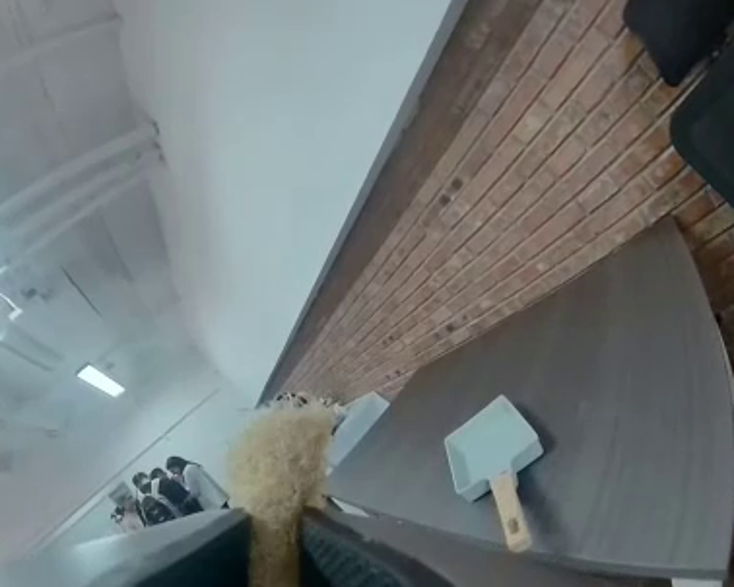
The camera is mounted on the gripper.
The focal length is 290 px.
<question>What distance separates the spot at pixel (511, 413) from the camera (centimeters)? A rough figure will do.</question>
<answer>Approximately 55 cm</answer>
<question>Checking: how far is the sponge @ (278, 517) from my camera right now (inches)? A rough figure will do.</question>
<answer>Approximately 3 in</answer>
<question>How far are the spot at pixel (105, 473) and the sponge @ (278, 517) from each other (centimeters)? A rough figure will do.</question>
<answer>Approximately 505 cm</answer>
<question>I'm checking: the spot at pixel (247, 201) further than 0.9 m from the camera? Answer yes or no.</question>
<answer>Yes</answer>
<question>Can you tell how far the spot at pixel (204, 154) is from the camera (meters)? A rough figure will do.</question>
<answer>Approximately 1.34 m</answer>
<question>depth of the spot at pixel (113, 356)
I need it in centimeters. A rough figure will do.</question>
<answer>Approximately 260 cm</answer>
